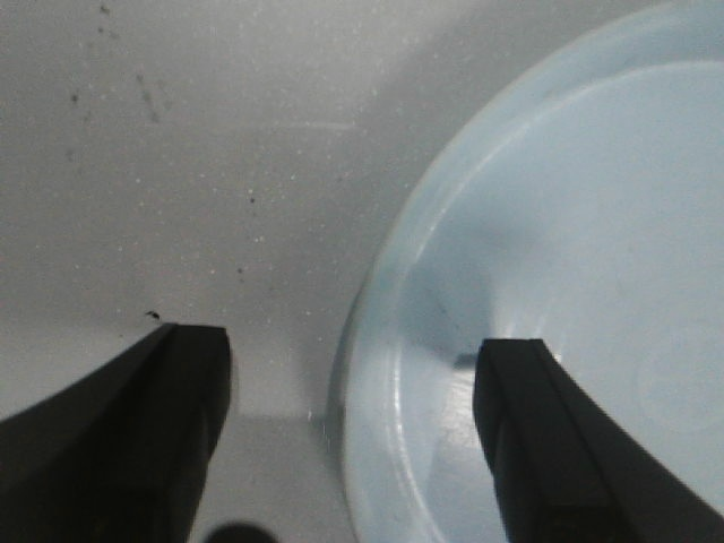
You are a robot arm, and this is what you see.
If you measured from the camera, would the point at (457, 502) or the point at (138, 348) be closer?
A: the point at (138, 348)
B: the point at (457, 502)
A
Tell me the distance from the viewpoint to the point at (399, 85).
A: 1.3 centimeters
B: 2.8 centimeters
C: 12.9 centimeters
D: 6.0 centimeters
C
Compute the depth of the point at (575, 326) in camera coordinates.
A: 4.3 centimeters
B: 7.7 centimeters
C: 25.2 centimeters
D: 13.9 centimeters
D
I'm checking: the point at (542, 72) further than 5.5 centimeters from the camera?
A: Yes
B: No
A
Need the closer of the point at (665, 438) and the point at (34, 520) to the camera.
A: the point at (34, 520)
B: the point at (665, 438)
A
